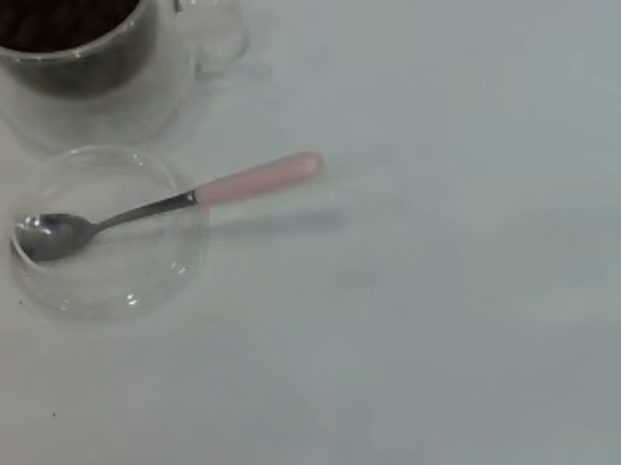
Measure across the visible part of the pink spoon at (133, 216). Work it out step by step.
Physical size ≈ 14.2 cm
Endpoints: (16, 244), (315, 174)
Apparent size = sqrt((315 - 16)^2 + (244 - 174)^2) = 307 px
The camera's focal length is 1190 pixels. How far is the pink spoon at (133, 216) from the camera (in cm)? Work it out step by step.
Distance from the camera = focal length * physical size / apparent size = 1190 * 14.2 / 307 = 55.0 cm
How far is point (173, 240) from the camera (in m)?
0.555
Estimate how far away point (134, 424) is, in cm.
50.9
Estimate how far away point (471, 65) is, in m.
0.602
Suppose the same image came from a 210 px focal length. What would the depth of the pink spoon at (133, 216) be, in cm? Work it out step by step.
Distance from the camera = focal length * physical size / apparent size = 210 * 14.2 / 307 = 9.7 cm
